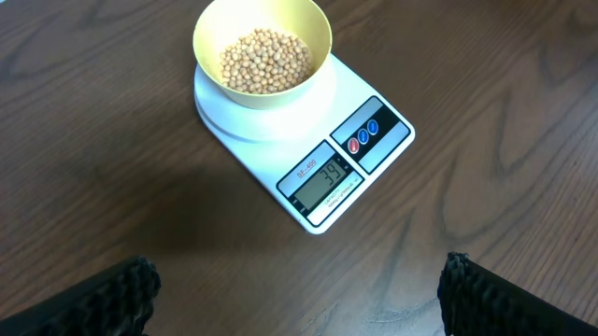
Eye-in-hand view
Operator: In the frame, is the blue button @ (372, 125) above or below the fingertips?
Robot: The blue button @ (372, 125) appears above the fingertips in the frame.
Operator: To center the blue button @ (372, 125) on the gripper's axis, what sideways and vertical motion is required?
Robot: The gripper should go 7.2 cm to the right and 2.3 cm down.
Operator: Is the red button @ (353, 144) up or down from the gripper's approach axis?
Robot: To aim directly at the red button @ (353, 144), the end effector must shift, in its own frame, down.
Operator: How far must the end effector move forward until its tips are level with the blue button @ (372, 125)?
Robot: About 22.3 cm along the axis.
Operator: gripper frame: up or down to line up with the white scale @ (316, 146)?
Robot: It's down.
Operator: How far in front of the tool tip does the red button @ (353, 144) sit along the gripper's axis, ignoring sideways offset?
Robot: Roughly 20.8 cm ahead of the tips.
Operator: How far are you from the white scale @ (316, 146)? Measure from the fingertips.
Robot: That's about 20.7 cm.
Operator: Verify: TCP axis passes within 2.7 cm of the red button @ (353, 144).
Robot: nope
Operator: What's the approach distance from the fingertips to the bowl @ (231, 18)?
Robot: Estimated 25.3 cm.
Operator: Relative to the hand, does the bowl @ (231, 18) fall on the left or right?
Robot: Confirmed: left.
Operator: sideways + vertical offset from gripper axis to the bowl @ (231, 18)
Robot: To center the bowl @ (231, 18) on the tool axis, the gripper moves 6.7 cm to the left and 7.4 cm up.
